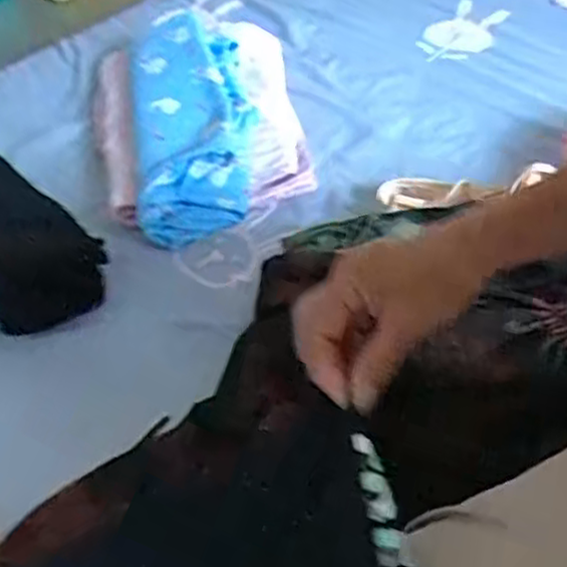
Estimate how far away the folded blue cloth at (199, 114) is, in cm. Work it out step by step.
Edge pixels: (187, 8), (196, 240)
True size ≈ 23.5 cm
Size in pixels = √((196 − 187)² + (240 − 8)²) = 232 px
Focal length ≈ 750 px
Distance = focal length × true size ÷ size in pixels = 750 × 23.5 ÷ 232 = 76.0 cm
